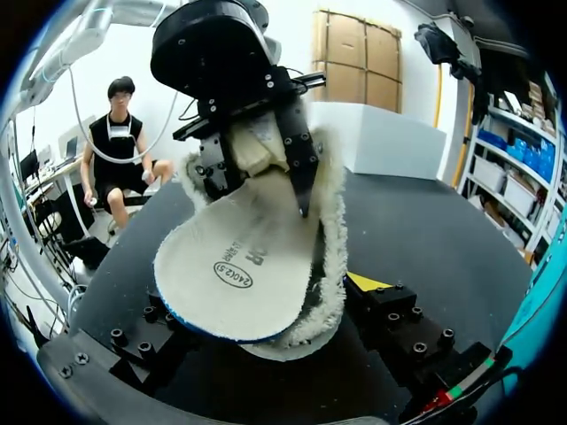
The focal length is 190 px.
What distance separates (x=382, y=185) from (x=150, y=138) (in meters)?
1.80

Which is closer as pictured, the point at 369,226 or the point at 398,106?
the point at 369,226

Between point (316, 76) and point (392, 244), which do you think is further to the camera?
point (392, 244)

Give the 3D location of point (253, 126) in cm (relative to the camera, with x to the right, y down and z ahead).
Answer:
(-2.5, -6.7, 13.7)

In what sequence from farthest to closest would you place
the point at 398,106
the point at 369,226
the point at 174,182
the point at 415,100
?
the point at 398,106, the point at 415,100, the point at 174,182, the point at 369,226

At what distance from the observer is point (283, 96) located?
0.11 meters

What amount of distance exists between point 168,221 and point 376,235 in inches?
9.46

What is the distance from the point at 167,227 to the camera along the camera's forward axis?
0.18 metres

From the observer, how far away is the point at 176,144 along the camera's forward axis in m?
1.35

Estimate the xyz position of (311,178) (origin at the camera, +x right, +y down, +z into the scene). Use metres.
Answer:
(0.017, -0.021, 0.121)

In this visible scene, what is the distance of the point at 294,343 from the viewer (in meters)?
0.07

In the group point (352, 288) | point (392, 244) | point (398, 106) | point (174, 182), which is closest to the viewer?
point (352, 288)

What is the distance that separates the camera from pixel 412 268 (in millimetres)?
146

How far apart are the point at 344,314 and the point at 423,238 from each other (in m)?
0.15

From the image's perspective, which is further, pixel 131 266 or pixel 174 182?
pixel 174 182

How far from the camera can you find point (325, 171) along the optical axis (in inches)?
4.46

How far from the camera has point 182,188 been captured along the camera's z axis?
10.62 inches

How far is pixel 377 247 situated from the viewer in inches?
6.85

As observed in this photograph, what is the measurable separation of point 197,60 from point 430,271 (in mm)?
259

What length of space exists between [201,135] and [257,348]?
152mm

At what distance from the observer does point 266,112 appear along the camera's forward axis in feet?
0.42

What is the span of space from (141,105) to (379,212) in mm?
1903

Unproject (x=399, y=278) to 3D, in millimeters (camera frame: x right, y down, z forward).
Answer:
(102, 61, 138)
